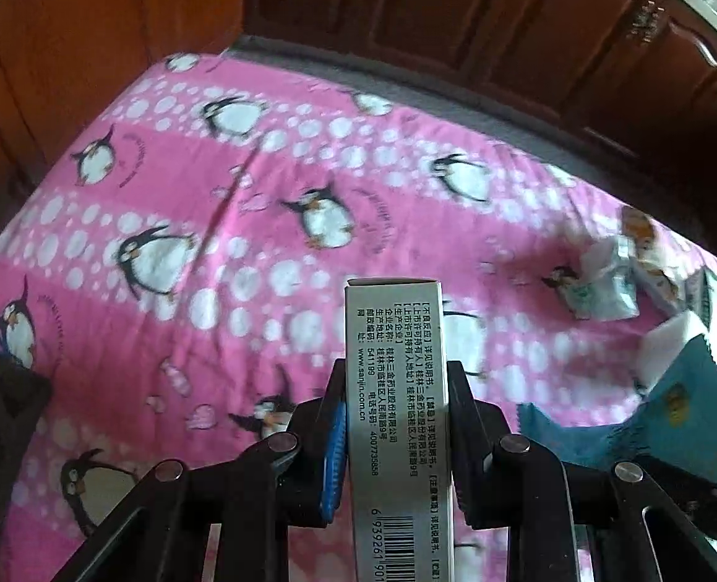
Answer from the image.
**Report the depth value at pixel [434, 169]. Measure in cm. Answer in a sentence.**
That's 28.3 cm.

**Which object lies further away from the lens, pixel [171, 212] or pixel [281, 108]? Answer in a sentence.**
Pixel [281, 108] is more distant.

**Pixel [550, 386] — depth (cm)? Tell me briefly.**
Approximately 22.5 cm.

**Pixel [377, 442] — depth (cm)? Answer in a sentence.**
Pixel [377, 442] sits about 9.7 cm away.

